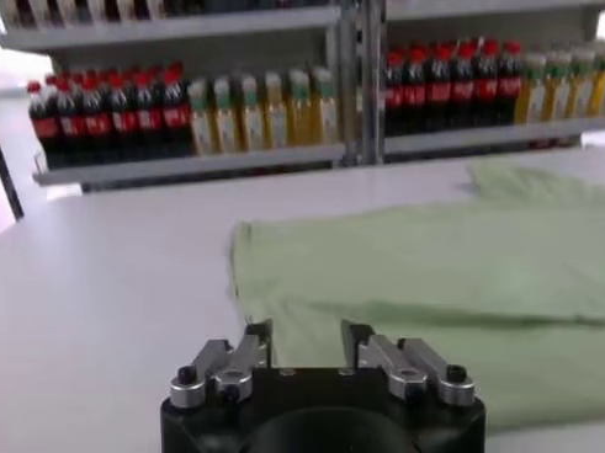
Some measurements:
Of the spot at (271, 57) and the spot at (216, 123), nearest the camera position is the spot at (216, 123).
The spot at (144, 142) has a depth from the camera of 113.6cm.
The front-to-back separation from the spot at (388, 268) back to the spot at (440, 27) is 100.5cm.
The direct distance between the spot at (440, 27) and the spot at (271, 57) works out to 59.3cm.
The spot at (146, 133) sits 111.9cm from the camera.
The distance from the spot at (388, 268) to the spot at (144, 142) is 93.5cm.
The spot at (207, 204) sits 61.6cm from the camera.
